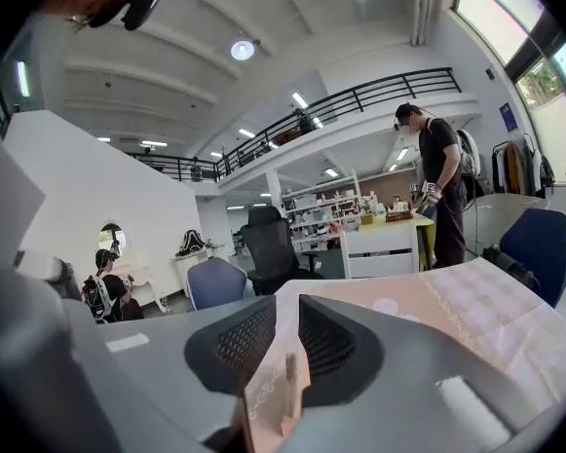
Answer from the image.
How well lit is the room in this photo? The room is brightly lit by ceiling lights and daylight from the windows at the upper right.
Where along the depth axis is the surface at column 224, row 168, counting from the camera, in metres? 5.13
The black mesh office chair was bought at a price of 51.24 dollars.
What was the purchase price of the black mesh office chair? The black mesh office chair cost 51.24 dollars.
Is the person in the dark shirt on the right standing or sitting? Standing
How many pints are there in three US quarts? There are six pints in three US quarts.
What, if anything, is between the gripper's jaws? Part of a pale pink patterned cloth
